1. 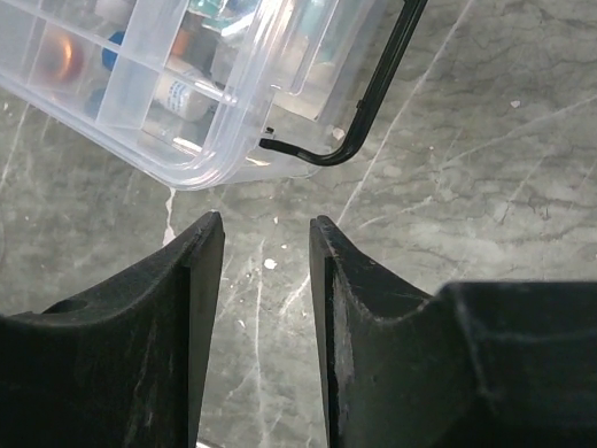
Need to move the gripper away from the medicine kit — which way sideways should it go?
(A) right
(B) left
A
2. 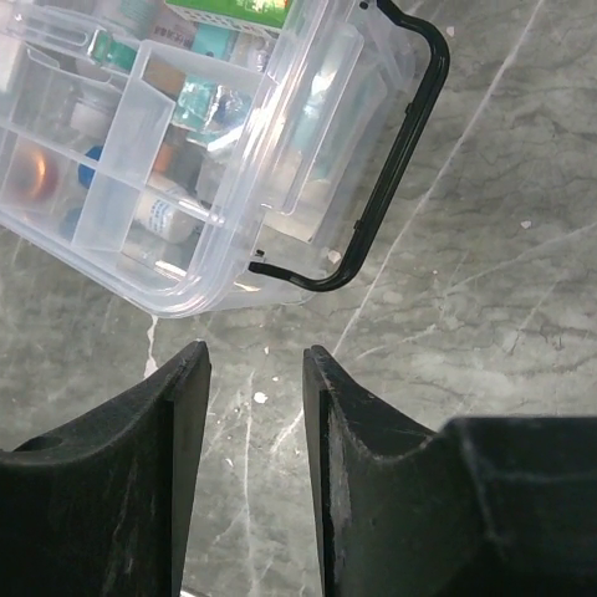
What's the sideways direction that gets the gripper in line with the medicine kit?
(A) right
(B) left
B
